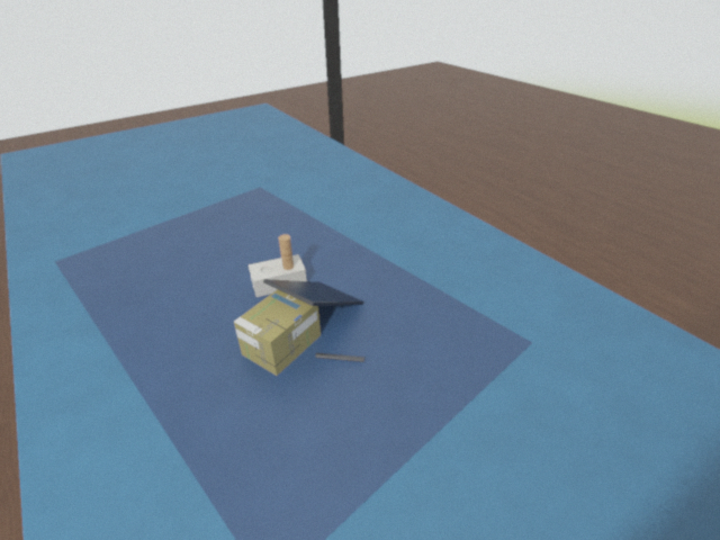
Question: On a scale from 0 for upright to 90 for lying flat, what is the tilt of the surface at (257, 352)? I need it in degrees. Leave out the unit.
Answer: 0

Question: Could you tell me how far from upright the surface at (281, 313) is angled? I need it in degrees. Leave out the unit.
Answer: 90

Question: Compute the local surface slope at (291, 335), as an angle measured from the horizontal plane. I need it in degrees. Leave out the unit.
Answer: 90

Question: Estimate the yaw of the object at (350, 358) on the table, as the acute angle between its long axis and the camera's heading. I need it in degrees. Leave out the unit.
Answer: 81

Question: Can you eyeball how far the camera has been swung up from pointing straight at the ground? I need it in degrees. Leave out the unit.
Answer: 54

